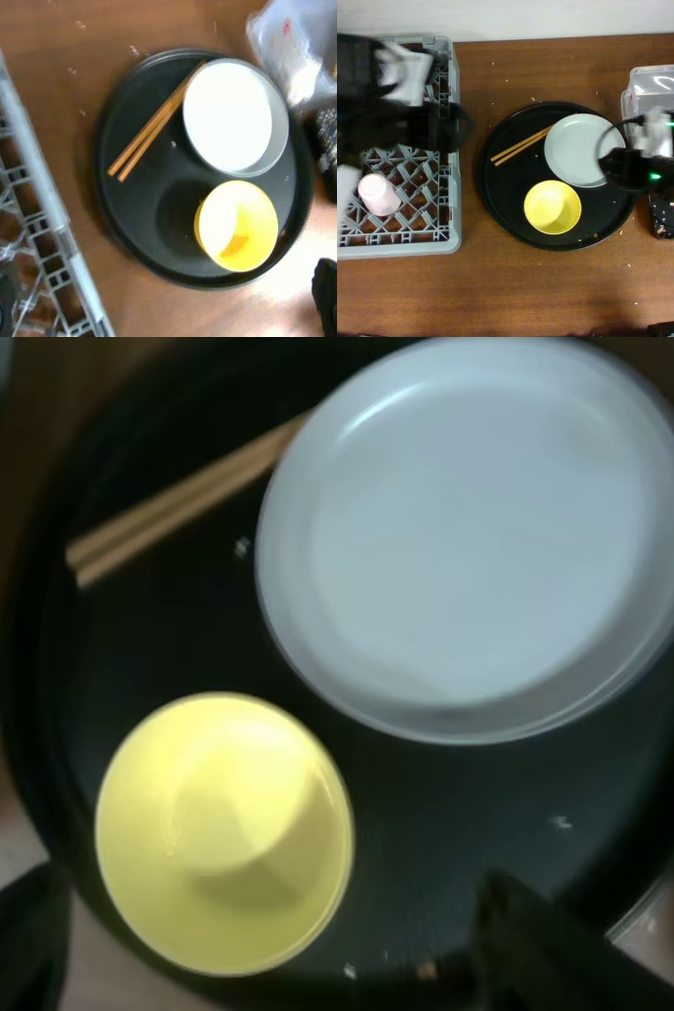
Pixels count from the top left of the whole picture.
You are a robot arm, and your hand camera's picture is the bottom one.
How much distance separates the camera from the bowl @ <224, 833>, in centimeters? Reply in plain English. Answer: From the viewpoint of this photo, the bowl @ <224, 833> is 30.6cm away.
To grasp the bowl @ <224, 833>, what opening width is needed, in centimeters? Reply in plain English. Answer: The true width of the bowl @ <224, 833> is 12.0cm.
